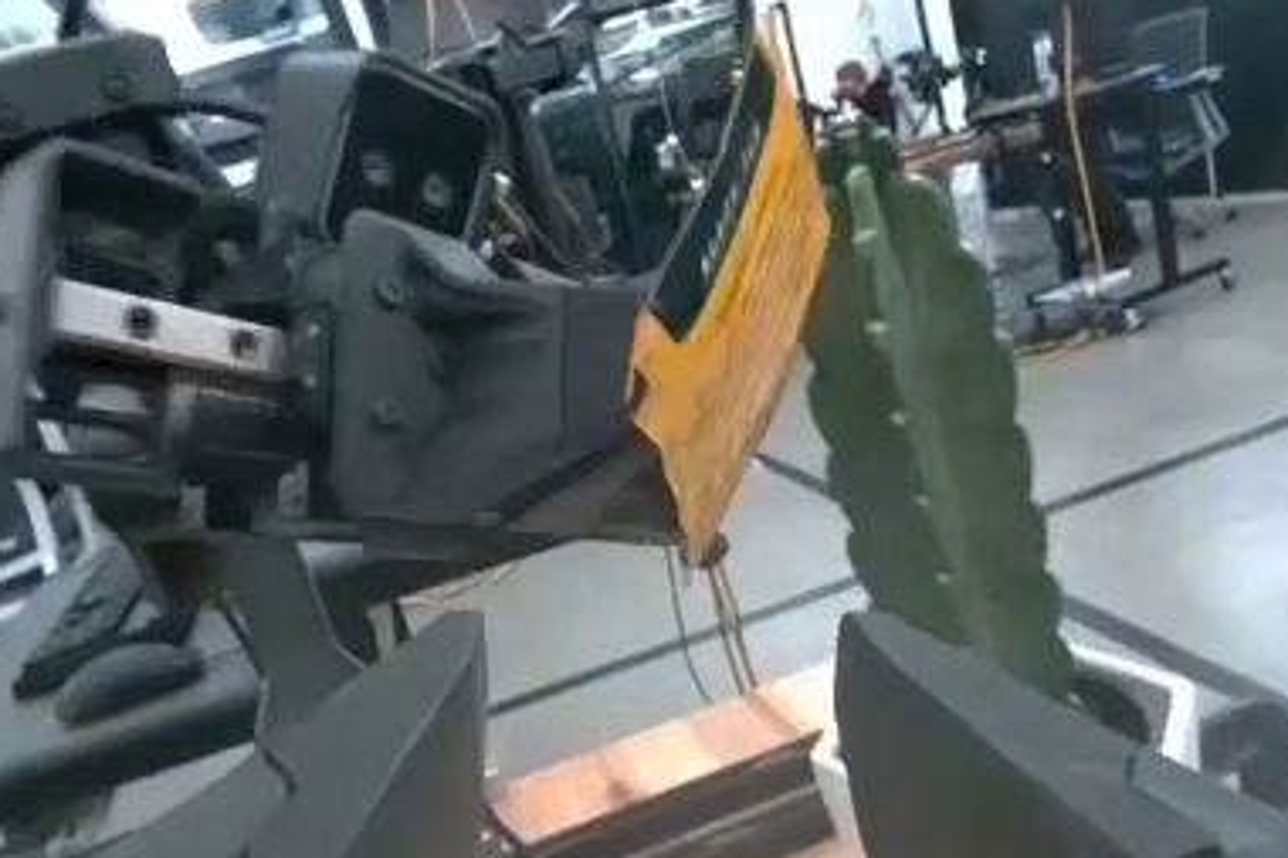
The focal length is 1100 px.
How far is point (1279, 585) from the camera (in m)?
2.311
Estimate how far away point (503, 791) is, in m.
0.741
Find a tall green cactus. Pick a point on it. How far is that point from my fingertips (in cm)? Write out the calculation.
Where the fingertips would meet: at (677, 659), depth ≈ 10.9 cm
Tall green cactus: at (913, 367), depth ≈ 36.2 cm
Ahead = object depth − fingertip depth = 36.2 − 10.9 = 25.3 cm
Right of the fingertips ≈ 10.3 cm
Down from the fingertips ≈ -5.3 cm
Straight-line distance = √(ahead² + right² + down²) = √(25.3² + 10.3² + (-5.3)²) = 27.8 cm
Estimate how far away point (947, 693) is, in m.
0.086
